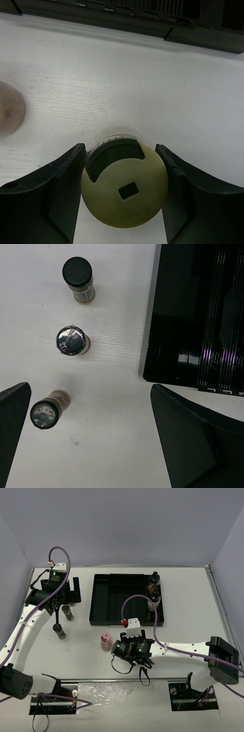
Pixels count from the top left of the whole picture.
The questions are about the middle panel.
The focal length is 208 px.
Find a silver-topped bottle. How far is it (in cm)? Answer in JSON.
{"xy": [72, 340], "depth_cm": 28.1}
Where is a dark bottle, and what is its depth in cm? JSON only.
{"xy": [49, 410], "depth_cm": 28.5}
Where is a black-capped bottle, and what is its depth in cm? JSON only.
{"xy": [78, 280], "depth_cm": 27.9}
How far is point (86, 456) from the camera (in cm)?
39.4
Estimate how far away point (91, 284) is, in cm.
30.2
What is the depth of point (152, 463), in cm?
39.0
